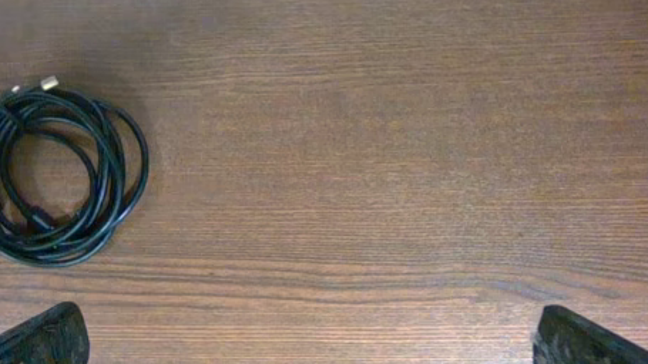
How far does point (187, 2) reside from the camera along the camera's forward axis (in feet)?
1.312

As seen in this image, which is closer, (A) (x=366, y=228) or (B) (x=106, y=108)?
(A) (x=366, y=228)

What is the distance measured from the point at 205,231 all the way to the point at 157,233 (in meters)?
0.039

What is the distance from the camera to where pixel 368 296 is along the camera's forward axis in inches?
13.60

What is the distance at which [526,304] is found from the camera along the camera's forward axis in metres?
0.340

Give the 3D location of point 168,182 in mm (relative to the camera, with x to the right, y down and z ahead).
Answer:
(-125, 0, 369)

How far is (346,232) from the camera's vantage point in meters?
0.355

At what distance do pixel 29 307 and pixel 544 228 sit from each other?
0.398 meters

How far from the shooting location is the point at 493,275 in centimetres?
34.4

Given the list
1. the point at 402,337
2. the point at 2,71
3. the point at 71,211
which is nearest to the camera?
the point at 402,337

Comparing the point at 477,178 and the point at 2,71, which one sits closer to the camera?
the point at 477,178

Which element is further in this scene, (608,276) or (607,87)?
(607,87)

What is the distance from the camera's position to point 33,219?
14.20 inches

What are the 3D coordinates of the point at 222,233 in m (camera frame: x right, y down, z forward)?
(-0.079, 0.040, 0.359)

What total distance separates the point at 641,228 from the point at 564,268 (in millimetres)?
65

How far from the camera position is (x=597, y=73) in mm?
371

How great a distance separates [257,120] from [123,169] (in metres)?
0.113

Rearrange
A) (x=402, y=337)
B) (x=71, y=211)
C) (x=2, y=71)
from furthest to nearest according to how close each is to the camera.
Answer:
1. (x=2, y=71)
2. (x=71, y=211)
3. (x=402, y=337)

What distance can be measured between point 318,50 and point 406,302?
213mm

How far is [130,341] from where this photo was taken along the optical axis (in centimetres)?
34.7

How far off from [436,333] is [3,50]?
1.434ft

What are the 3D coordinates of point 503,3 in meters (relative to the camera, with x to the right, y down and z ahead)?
(0.151, -0.151, 0.386)

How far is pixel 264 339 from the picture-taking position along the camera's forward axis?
34.3cm
